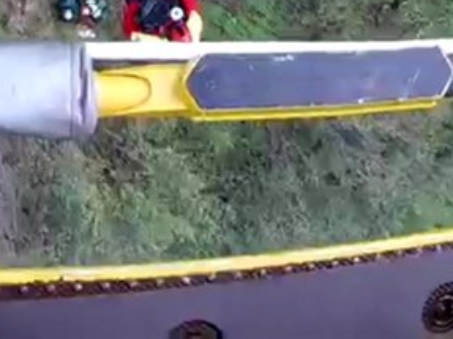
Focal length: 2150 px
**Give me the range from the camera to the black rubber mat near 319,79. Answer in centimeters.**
470.6 cm

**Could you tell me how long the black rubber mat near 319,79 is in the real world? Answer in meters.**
0.580 m

